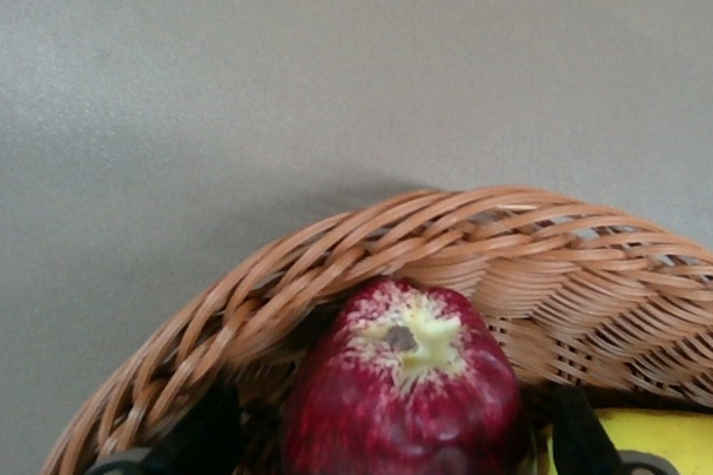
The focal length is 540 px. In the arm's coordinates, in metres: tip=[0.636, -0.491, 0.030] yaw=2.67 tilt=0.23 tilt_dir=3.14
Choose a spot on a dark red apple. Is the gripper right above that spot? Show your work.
Dark red apple: at (398, 412)
Where the gripper would land: (396, 418)
Offset right in the picture ≈ -0.006 m
Offset up in the picture ≈ 0.021 m
Picture right, in the arm's axes = (cos(yaw), sin(yaw)) = (cos(2.67), sin(2.67)) = (-0.891, 0.454)
Picture up, in the arm's axes = (-sin(yaw), cos(yaw)) = (-0.454, -0.891)
Move = offset right × picture right + offset up × picture up = -0.006 × (-0.891, 0.454) + 0.021 × (-0.454, -0.891) = (-0.004, -0.021) m
New position = tip + move = (0.636, -0.491) + (-0.004, -0.021) = (0.632, -0.512) m
Length of the move = √((-0.004)² + (-0.021)²) = 0.021 m
Lined up (within 0.02 m)? 0.021 ≥ 0.02, so no
